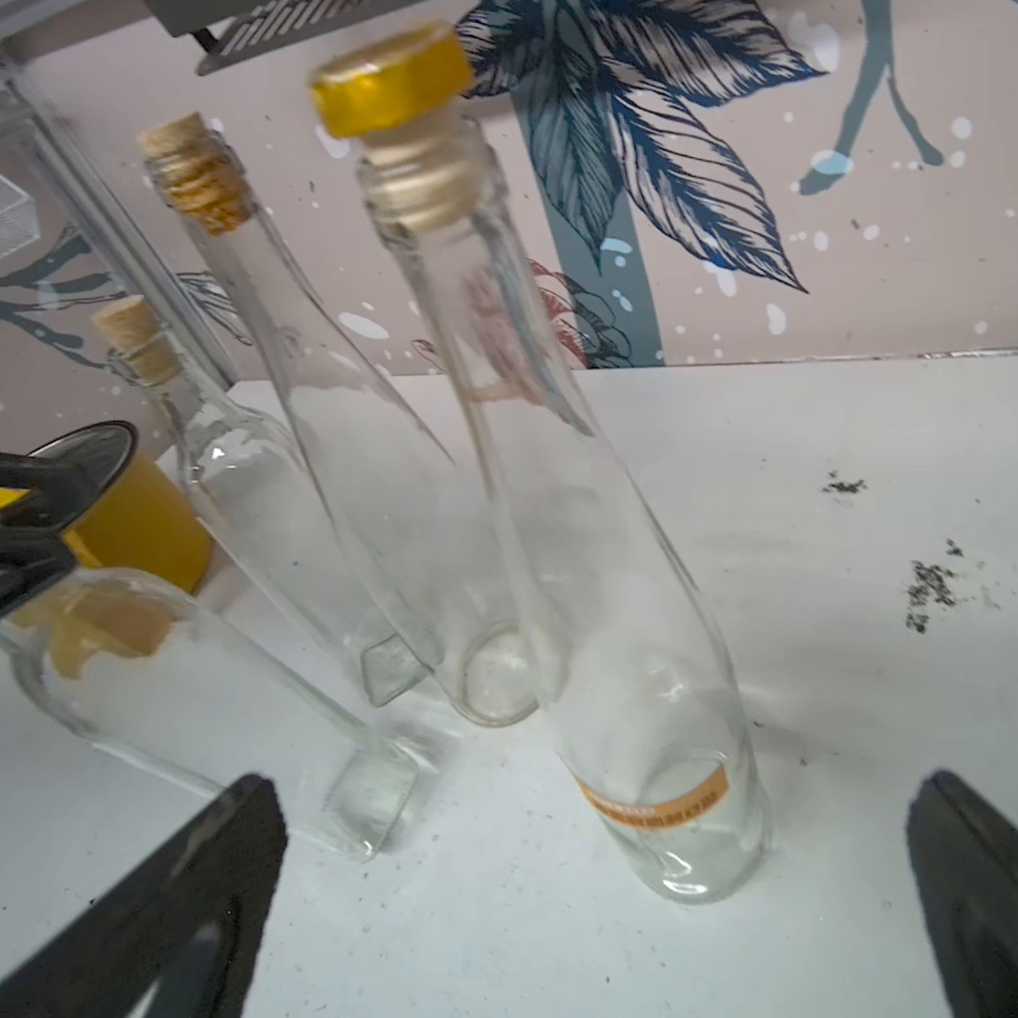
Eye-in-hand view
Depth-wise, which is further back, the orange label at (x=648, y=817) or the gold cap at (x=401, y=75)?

The orange label.

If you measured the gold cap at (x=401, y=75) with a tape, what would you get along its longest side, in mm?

28 millimetres.

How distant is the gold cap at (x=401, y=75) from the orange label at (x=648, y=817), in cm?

23.2 centimetres.

